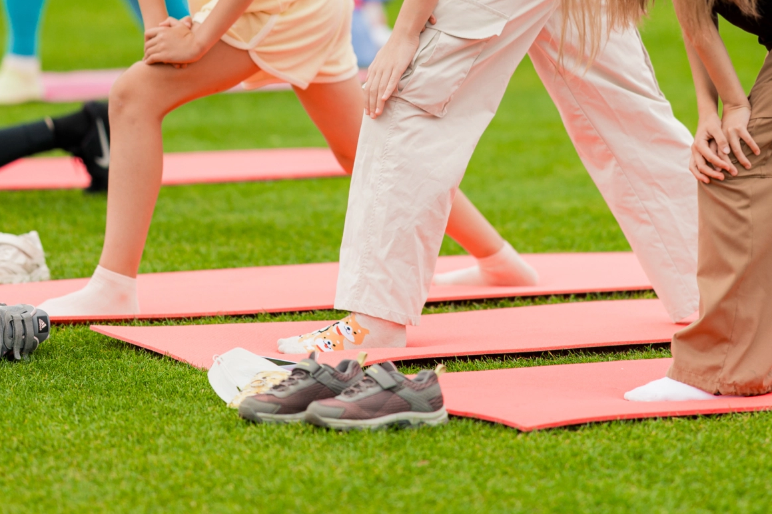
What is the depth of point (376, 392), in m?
8.234
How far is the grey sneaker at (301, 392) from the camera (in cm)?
836.7
